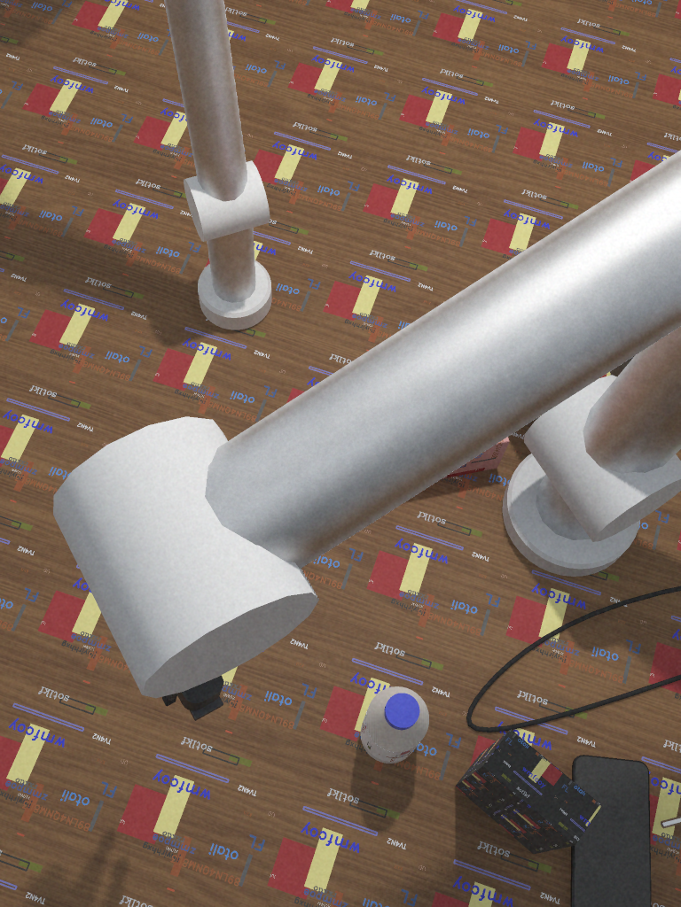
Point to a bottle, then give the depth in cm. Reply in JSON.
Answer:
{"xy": [394, 724], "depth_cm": 90.4}

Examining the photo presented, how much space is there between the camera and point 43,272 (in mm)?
1228

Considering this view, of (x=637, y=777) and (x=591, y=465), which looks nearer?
(x=591, y=465)

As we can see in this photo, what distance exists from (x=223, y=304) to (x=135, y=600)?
68.6 cm

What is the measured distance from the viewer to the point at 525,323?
546mm

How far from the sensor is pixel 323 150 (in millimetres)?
1316

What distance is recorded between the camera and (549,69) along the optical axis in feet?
4.543

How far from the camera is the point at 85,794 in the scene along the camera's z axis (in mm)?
1000

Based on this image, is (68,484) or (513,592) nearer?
(68,484)

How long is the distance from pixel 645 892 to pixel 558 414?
455mm

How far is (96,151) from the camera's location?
1300 millimetres

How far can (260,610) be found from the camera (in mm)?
540

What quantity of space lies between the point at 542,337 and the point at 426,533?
1.942 ft

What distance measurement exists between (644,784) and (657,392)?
1.348 ft

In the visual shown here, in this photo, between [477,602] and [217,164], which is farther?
[477,602]

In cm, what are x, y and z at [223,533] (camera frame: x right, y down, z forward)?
(-6.1, 4.2, 54.8)

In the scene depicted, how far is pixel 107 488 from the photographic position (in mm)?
556

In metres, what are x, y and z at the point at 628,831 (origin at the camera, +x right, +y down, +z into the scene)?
(0.275, 0.361, 1.000)
